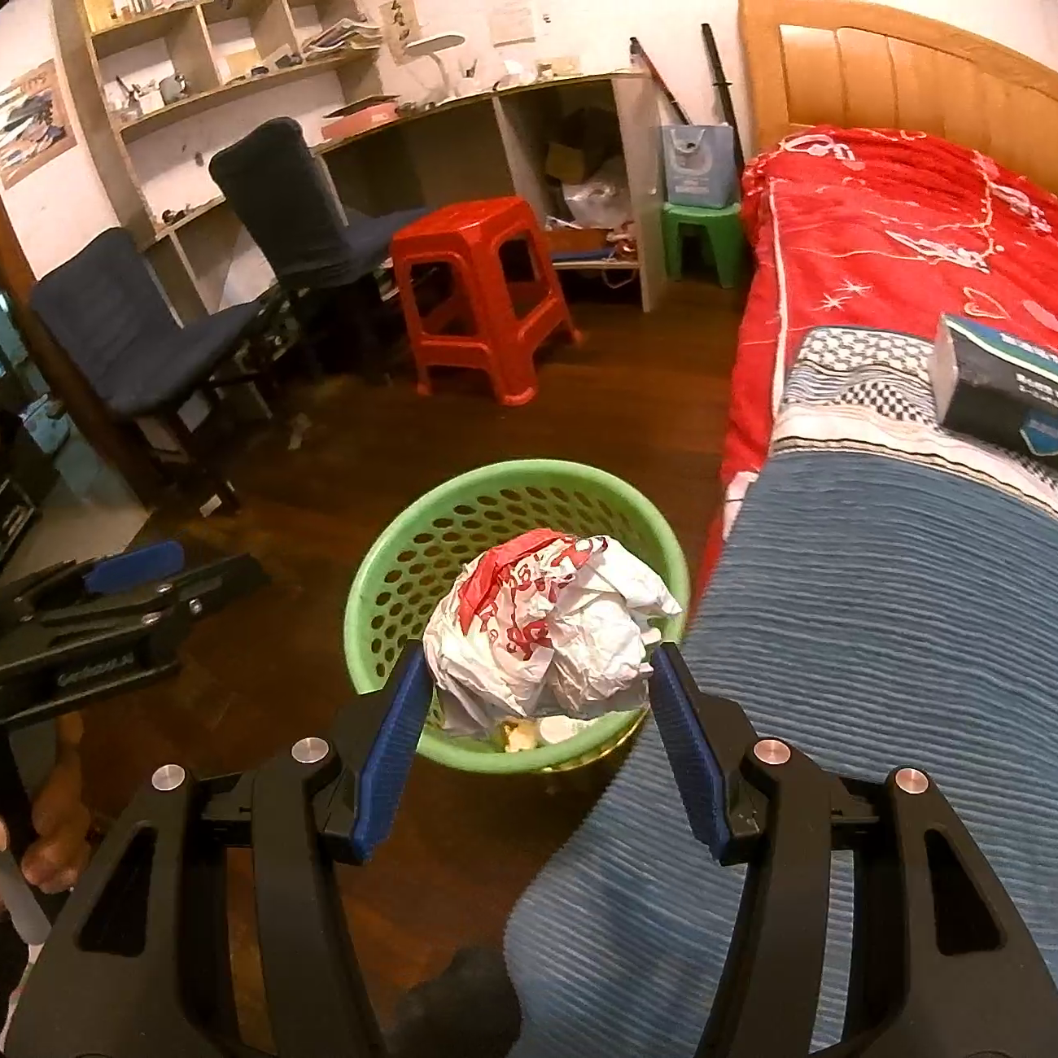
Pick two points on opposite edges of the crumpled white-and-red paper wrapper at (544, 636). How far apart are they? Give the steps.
Real size ~ 5.9 cm
Edge pixels: (433, 680), (668, 588)
Apparent size = sqrt((668 - 433)**2 + (680 - 588)**2) = 252 px
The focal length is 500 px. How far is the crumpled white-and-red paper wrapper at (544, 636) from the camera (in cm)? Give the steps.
Depth = focal length * real size / apparent size = 500 * 5.9 / 252 = 11.7 cm
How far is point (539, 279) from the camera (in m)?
1.218
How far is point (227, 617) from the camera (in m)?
0.937
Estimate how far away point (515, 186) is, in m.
1.234
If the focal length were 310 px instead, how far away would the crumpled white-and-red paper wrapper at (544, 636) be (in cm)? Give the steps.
Depth = focal length * real size / apparent size = 310 * 5.9 / 252 = 7.3 cm
